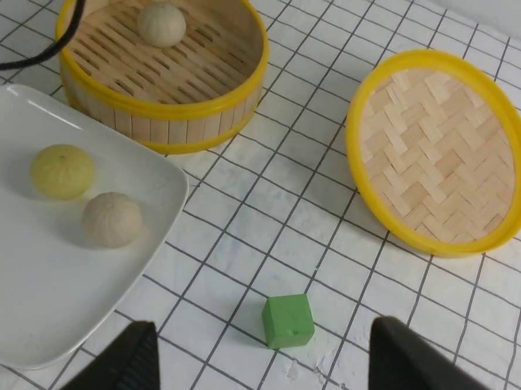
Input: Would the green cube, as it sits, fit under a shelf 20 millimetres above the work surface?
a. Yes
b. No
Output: b.
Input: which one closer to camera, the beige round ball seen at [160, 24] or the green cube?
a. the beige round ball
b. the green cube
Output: b.
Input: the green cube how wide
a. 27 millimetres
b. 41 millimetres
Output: b.
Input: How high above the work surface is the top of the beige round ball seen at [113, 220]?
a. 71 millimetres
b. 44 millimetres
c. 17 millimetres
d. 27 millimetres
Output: b.
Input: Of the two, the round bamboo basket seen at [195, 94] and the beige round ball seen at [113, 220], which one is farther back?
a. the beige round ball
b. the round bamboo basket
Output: b.
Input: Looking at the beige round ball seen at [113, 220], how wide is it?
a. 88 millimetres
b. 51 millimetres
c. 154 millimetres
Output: b.
